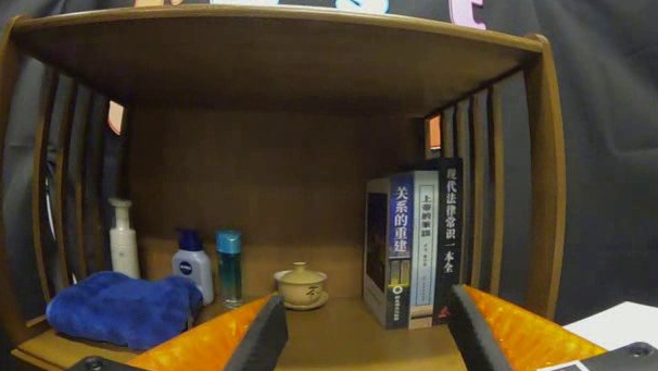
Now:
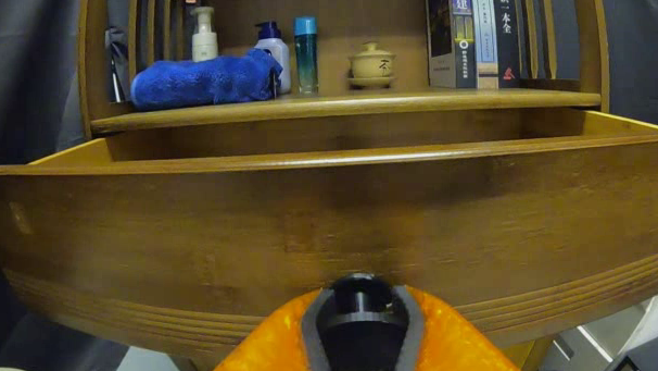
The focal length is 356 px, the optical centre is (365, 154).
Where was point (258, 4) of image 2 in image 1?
[183, 184]
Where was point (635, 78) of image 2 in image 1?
[585, 230]
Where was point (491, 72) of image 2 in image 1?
[425, 313]
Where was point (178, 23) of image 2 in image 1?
[93, 215]
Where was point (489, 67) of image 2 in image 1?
[423, 310]
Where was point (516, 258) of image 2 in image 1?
out of view
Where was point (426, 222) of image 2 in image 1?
out of view
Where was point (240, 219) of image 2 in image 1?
out of view
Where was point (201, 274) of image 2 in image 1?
out of view
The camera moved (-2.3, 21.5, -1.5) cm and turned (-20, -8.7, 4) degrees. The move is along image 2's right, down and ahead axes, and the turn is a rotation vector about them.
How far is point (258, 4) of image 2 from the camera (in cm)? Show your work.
Same point in image 1: (183, 184)
Lens distortion: too large to triangulate
Estimated depth: about 59.0 cm
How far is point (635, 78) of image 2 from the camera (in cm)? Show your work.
Same point in image 1: (585, 230)
Lens distortion: too large to triangulate
Estimated depth: about 91.6 cm
